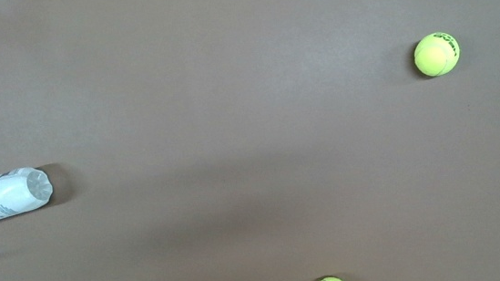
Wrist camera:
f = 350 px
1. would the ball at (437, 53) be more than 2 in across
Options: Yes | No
Yes
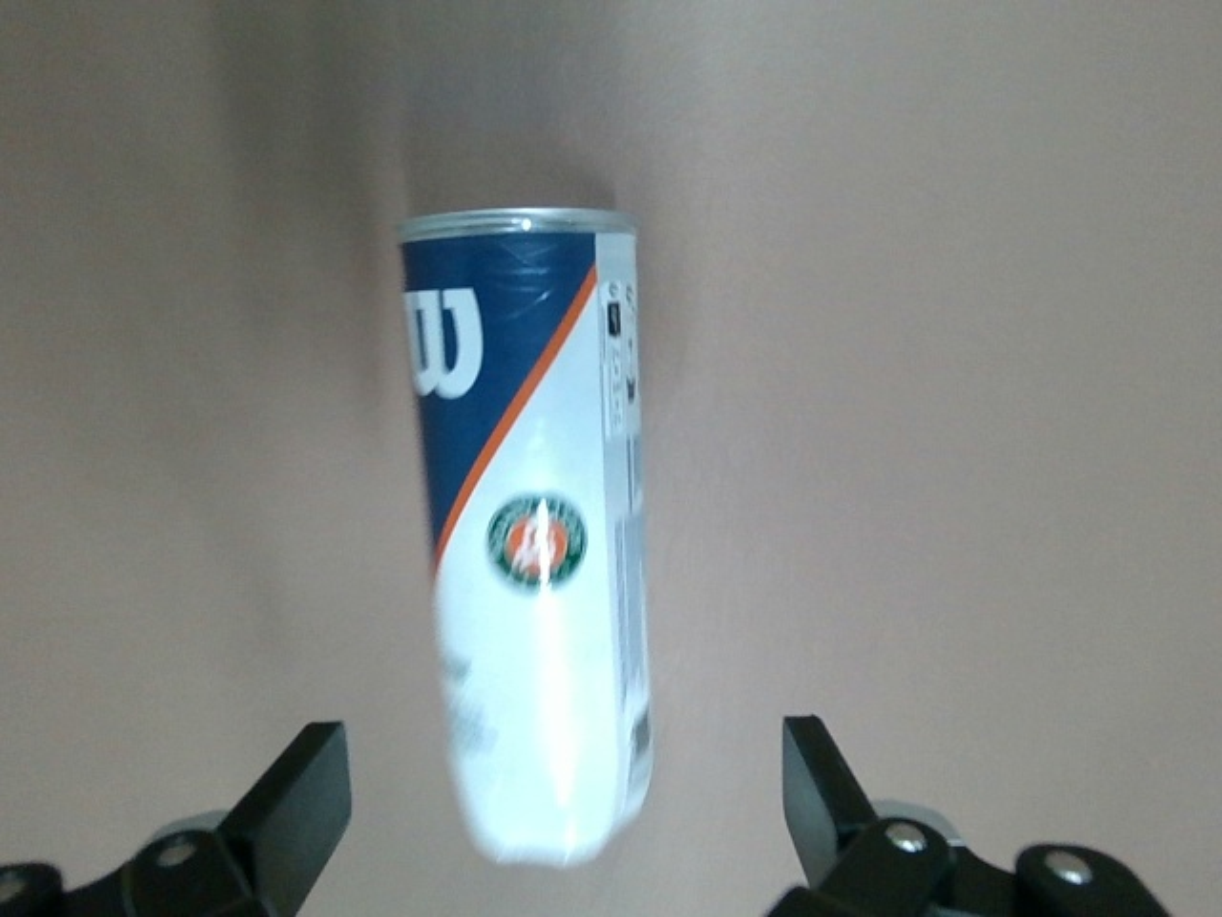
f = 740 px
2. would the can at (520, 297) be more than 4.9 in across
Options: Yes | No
No
